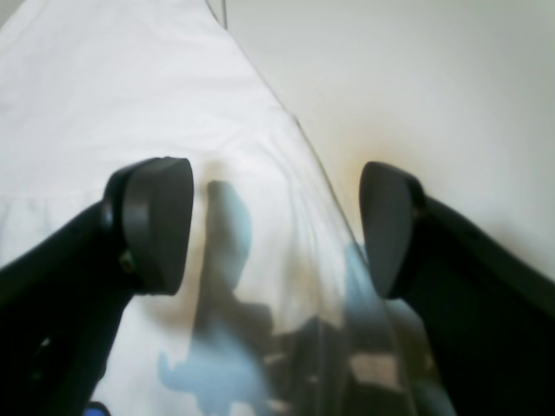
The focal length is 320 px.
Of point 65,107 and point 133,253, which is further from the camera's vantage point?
point 65,107

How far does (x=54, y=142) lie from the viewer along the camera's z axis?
0.169 m

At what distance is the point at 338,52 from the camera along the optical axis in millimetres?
128

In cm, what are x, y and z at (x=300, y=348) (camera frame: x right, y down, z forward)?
(0.9, 5.7, 12.8)

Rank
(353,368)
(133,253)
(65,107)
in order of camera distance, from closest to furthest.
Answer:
(133,253), (353,368), (65,107)

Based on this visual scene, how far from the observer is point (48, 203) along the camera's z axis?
0.169 m

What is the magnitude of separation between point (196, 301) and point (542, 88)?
0.156m

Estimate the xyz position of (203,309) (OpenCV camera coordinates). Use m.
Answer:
(-0.033, 0.045, 0.140)

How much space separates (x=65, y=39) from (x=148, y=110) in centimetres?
7.2

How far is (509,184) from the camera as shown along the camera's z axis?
0.112m

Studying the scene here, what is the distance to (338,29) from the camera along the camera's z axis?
0.128m

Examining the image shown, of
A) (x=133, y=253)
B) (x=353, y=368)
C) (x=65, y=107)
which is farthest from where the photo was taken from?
(x=65, y=107)

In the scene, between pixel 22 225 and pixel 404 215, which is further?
pixel 22 225

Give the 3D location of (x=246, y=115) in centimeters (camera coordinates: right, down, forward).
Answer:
(-1.4, -4.0, 13.8)

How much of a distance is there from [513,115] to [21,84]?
0.243 m

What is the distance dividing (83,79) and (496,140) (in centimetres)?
19.3

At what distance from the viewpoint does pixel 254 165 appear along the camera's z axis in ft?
0.445

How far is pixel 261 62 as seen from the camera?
0.137 m

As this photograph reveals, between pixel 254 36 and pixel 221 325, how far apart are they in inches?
5.00

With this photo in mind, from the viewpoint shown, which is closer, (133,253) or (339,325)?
(133,253)

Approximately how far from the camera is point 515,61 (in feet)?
0.370

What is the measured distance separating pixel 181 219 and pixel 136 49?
109 millimetres

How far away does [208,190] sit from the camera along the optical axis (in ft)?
0.463
